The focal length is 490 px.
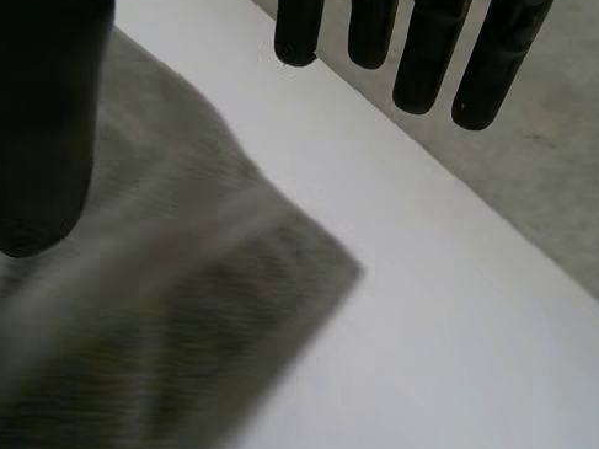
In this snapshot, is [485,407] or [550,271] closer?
[485,407]

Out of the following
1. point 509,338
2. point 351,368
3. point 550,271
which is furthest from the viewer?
point 550,271

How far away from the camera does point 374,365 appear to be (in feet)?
1.14

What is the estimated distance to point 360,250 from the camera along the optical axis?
0.45 meters

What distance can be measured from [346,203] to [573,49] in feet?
1.14

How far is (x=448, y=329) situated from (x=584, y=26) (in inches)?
16.03

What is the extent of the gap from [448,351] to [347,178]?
211 millimetres

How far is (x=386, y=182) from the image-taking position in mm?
566

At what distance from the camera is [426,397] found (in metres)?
0.35

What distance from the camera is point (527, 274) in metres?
0.59

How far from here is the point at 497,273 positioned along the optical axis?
548 millimetres

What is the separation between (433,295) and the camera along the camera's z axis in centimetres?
45.1

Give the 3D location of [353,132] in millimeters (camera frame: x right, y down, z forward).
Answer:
(67, -115, 597)

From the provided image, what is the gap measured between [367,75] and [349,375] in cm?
47.3

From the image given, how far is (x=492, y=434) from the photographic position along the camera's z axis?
0.35 metres

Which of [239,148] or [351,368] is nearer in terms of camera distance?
[351,368]

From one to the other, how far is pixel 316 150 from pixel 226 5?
261mm

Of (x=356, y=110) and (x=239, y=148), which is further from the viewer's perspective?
(x=356, y=110)

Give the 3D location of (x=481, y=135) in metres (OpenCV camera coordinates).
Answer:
(0.245, -0.120, 0.650)

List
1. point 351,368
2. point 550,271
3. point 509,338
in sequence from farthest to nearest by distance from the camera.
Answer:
point 550,271, point 509,338, point 351,368

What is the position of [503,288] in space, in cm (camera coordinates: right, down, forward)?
(21.9, 6.8, 52.7)

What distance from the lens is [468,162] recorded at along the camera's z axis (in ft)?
2.20

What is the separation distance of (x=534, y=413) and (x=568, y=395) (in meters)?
0.07
